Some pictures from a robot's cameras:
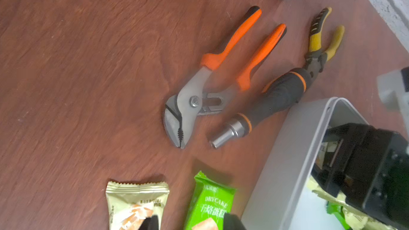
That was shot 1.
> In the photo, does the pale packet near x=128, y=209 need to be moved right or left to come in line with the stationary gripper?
right
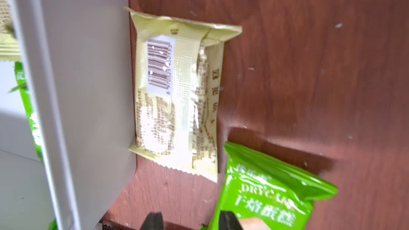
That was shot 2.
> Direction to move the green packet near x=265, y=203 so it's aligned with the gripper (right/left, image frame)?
left
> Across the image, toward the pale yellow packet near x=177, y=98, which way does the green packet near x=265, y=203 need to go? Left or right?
left
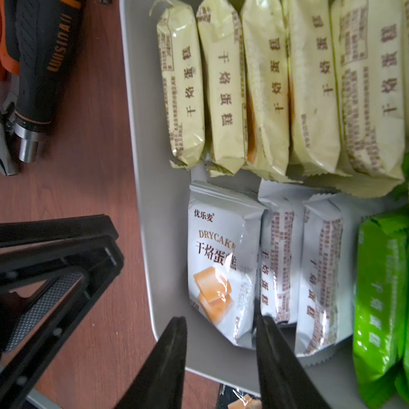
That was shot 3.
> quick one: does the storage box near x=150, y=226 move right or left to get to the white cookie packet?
right
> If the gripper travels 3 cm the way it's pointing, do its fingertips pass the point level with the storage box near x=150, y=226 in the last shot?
no
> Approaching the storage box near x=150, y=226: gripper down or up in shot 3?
up
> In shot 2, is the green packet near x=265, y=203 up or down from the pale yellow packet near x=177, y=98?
down
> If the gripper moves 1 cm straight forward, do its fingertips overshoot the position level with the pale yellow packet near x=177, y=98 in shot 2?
no
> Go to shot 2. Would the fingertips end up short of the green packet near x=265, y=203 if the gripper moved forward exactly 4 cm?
no
